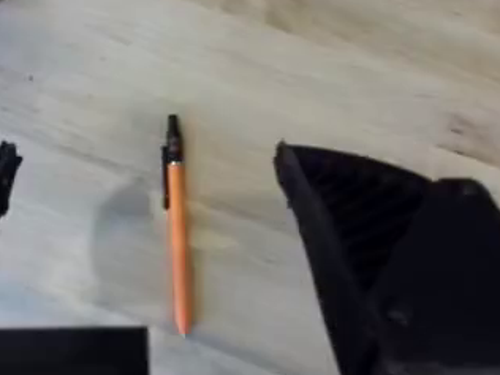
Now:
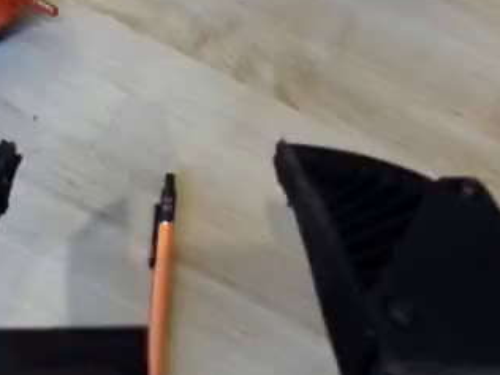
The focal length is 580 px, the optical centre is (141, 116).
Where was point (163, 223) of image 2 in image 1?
[172, 164]
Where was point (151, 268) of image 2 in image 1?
[165, 208]
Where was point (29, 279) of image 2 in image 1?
[47, 235]
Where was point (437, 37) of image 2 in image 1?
out of view
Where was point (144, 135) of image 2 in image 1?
[141, 80]
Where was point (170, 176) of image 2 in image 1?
[172, 117]
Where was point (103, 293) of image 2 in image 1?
[121, 239]
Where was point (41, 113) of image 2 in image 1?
[36, 73]
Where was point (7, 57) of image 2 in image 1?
out of view
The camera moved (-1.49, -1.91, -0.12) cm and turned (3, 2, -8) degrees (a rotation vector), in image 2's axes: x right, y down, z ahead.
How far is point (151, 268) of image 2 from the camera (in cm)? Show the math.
In image 1: (165, 208)
Lens distortion: small
With the camera's turn undone = (165, 208) rotated by (-3, -2, 8) degrees = (130, 240)
Parallax in y = 240 - 268 = -28 px
Pixels from centre = 240 - 116 = 124 px
Depth = (focal length * move down - pixels from centre * move ahead) / parallax = (580 * (-1.91) - 124 * (-0.12)) / (-28) = (-1107.8 - (-14.88)) / (-28) = -1092.92 / (-28) = 39.0 cm
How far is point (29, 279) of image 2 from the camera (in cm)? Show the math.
In image 1: (47, 235)
Lens distortion: small
With the camera's turn undone = (47, 235) rotated by (-3, -2, 8) degrees = (7, 252)
Parallax in y = 252 - 279 = -27 px
Pixels from centre = 252 - 116 = 136 px
Depth = (focal length * move down - pixels from centre * move ahead) / parallax = (580 * (-1.91) - 136 * (-0.12)) / (-27) = (-1107.8 - (-16.32)) / (-27) = -1091.48 / (-27) = 40.4 cm
